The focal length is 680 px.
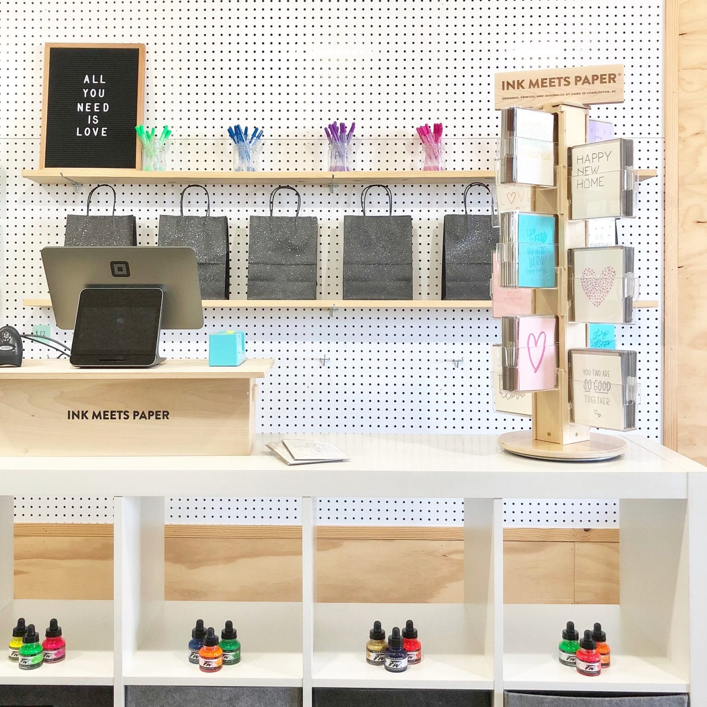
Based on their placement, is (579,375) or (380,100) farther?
(380,100)

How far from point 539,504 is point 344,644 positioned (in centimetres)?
123

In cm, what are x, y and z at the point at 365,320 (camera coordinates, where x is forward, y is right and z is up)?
(258, 5, 13)

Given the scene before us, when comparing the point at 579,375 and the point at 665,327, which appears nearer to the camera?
the point at 579,375

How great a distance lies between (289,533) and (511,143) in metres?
1.69

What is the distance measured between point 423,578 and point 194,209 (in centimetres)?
166

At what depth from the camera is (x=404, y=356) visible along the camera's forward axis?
259cm

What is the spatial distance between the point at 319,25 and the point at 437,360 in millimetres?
1349

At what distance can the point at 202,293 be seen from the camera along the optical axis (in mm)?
2475

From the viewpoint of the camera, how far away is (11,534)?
1.77m

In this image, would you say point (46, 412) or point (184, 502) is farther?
point (184, 502)

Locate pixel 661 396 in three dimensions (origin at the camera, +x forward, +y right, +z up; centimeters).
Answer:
(256, 117, -16)

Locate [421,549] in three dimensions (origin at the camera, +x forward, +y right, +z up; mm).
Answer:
(2564, 257, -744)

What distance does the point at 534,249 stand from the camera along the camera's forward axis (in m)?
1.49

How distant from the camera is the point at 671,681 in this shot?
138cm

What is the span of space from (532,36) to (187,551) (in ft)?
7.69

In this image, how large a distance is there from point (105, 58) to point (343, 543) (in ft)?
6.70

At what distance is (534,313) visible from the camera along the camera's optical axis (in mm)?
1595

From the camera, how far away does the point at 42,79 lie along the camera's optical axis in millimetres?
2572

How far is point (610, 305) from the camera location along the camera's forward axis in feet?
4.71

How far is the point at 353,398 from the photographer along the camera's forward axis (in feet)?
8.51
